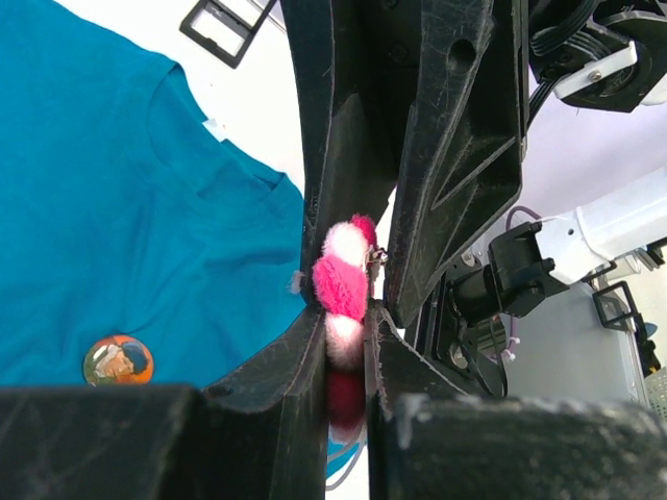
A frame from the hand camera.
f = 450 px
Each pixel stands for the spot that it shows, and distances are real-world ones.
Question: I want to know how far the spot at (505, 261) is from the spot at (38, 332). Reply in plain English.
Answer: The distance from the spot at (505, 261) to the spot at (38, 332) is 429 mm.

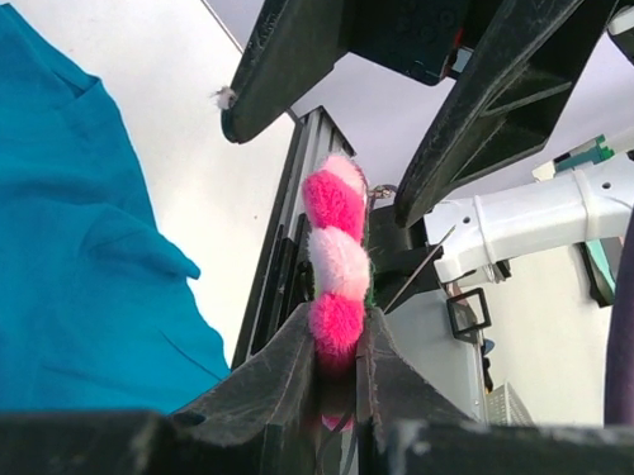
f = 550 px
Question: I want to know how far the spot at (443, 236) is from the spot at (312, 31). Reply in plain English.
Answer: The distance from the spot at (443, 236) to the spot at (312, 31) is 333 mm.

